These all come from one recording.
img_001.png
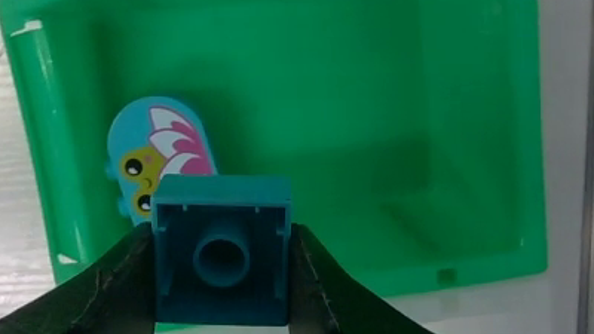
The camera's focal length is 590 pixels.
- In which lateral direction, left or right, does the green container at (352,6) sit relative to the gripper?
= right
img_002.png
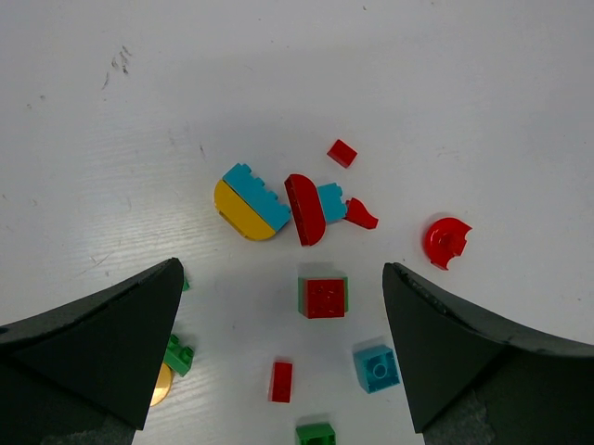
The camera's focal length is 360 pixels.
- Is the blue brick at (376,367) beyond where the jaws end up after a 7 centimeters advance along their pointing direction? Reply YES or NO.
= NO
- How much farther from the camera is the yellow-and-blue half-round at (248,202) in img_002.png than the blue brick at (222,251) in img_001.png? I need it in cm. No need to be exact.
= 16
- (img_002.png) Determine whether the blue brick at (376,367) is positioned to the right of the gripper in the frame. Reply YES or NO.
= YES
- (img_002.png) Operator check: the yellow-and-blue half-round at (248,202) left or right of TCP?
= left
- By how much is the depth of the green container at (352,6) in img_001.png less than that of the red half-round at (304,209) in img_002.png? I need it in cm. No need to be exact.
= 6
